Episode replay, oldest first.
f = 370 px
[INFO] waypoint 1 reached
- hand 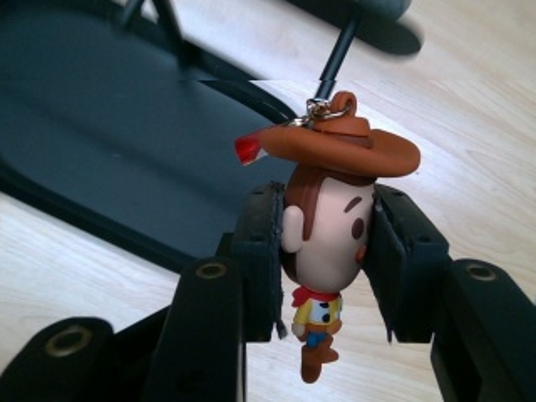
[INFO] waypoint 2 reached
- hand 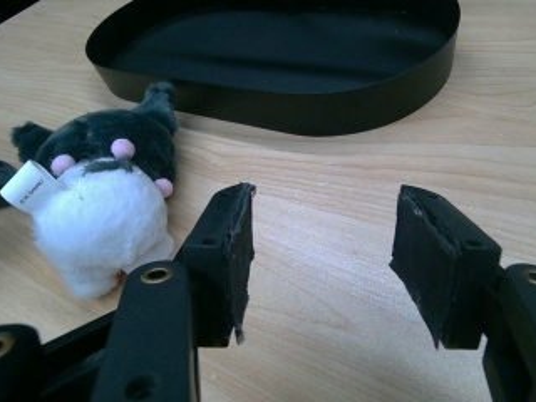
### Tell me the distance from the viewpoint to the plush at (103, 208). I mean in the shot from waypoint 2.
155 mm

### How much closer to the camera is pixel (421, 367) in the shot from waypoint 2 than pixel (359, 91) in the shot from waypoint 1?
191 mm

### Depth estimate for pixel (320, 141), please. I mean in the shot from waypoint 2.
211 mm

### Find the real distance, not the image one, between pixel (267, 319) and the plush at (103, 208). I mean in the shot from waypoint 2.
82 mm

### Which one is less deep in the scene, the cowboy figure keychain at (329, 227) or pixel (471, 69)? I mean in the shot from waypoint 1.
The cowboy figure keychain at (329, 227)

